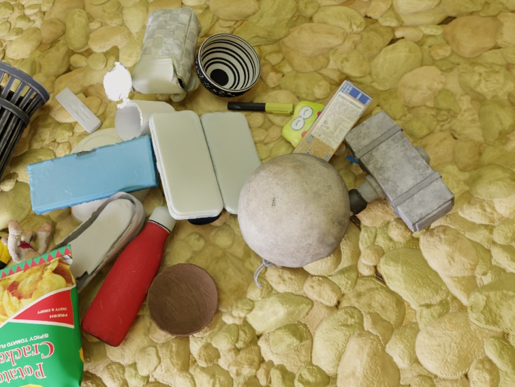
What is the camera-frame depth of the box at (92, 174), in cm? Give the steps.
Edge pixels: (29, 189), (155, 160)
True size across the line of sight: about 22.5 cm
Apparent size = sqrt((155 - 29)^2 + (189 - 160)^2) = 129 px
Focal length: about 630 px
Depth = focal length * true size / apparent size = 630 * 22.5 / 129 = 109.9 cm
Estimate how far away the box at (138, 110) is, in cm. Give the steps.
Edge pixels: (116, 62), (173, 111)
True size across the line of sight: about 13.7 cm
Apparent size = sqrt((173 - 116)^2 + (111 - 62)^2) = 75 px
Depth = focal length * true size / apparent size = 630 * 13.7 / 75 = 115.1 cm
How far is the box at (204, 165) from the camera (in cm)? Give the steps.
Edge pixels: (155, 161), (260, 161)
True size across the line of sight: about 17.8 cm
Apparent size = 260 - 155 = 105 px
Depth = focal length * true size / apparent size = 630 * 17.8 / 105 = 106.8 cm
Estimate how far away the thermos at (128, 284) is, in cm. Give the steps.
Edge pixels: (168, 210), (96, 338)
True size across the line of sight: about 24.1 cm
Apparent size = sqrt((168 - 96)^2 + (338 - 210)^2) = 147 px
Depth = focal length * true size / apparent size = 630 * 24.1 / 147 = 103.3 cm
